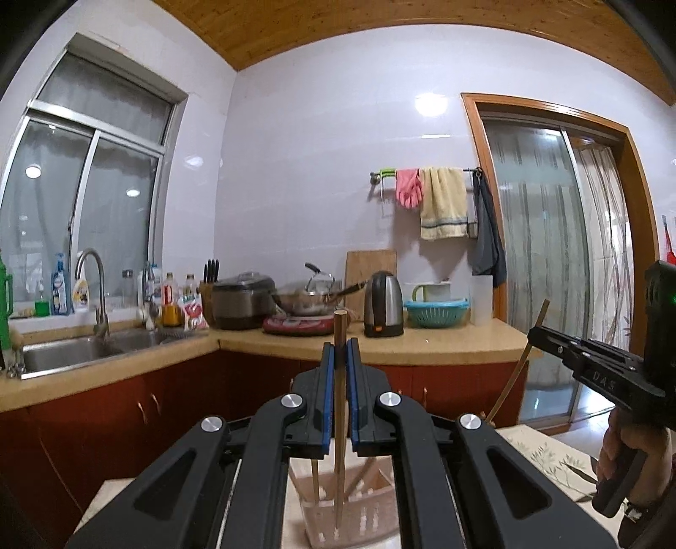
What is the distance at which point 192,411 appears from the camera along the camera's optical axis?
723 mm

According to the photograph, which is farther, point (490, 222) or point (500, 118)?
point (500, 118)

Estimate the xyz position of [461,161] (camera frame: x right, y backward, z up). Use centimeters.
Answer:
(64.2, -115.3, 64.4)

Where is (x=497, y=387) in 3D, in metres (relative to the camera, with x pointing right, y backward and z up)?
(0.475, -0.631, -0.310)

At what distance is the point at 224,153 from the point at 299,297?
1369 mm

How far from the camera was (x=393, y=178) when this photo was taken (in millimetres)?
1221

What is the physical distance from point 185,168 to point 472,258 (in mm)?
1753

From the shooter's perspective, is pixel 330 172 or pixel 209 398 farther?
pixel 330 172

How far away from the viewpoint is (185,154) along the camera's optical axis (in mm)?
1297

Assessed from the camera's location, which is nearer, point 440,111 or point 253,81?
point 440,111

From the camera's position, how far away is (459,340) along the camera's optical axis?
0.771 metres

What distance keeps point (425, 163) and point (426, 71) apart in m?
0.732

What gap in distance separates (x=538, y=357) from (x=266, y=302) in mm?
1072

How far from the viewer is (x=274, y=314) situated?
1145 mm

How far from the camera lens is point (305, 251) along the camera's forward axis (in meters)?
1.411

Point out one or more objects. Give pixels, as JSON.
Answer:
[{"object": "leaf-printed cloth", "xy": [546, 460]}]

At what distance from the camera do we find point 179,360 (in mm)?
714

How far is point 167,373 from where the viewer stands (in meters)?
0.656
